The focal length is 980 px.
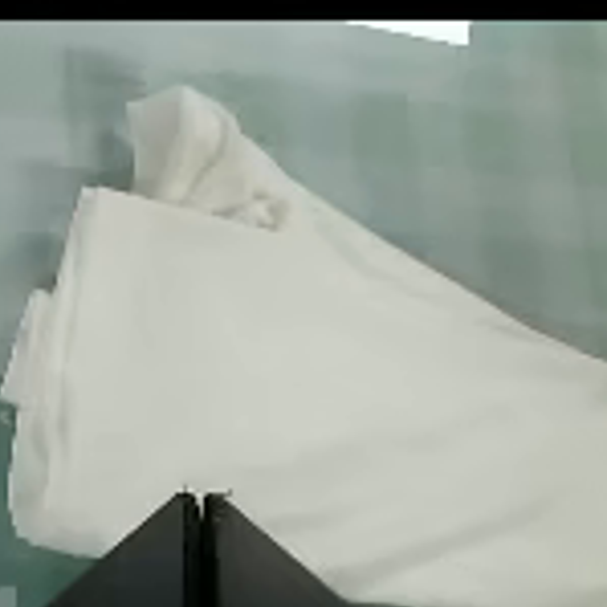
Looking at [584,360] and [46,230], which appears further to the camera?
[584,360]

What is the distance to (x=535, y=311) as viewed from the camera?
550mm

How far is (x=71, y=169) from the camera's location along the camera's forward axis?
16.73 inches

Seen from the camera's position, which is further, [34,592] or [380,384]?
[380,384]

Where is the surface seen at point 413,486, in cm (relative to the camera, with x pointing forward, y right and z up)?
(47.6, 5.3, -8.9)

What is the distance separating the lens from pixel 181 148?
18.02 inches

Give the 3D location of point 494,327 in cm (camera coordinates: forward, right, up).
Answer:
(53.1, 10.1, -1.3)

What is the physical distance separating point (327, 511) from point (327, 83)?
0.718ft

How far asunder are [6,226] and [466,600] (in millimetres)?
278

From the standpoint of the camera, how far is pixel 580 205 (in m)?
0.592

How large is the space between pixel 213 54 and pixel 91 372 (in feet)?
0.569

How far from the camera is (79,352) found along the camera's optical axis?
1.326 ft

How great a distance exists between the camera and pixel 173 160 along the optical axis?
0.453m

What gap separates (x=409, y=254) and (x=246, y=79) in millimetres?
121

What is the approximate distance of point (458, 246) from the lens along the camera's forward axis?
1.750ft

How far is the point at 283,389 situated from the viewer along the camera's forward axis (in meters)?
0.452

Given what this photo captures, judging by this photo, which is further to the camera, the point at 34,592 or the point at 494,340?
the point at 494,340

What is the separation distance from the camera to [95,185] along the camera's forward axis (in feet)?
1.409

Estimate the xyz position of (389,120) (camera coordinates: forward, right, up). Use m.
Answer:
(0.531, 0.044, 0.096)

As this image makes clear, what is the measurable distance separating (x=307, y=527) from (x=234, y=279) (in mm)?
118

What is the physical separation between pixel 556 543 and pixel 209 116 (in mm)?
281
